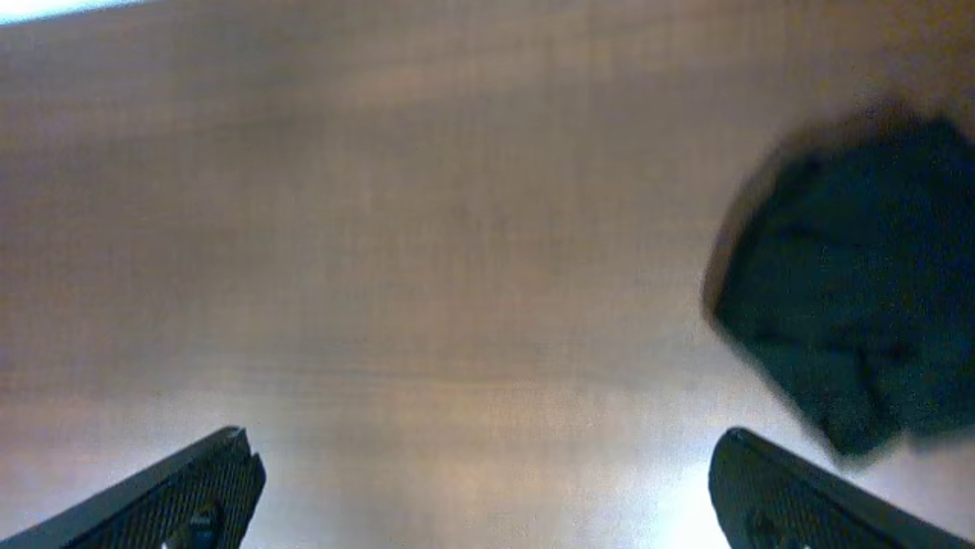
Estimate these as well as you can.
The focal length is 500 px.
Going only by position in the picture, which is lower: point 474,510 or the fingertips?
Point 474,510.

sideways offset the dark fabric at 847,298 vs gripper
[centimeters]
Right by 26.2 centimeters.

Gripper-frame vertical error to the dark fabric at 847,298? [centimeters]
Down by 9.3 centimeters.

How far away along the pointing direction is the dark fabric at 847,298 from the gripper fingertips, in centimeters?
24.5 centimeters.

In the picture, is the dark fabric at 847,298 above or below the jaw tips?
Above.

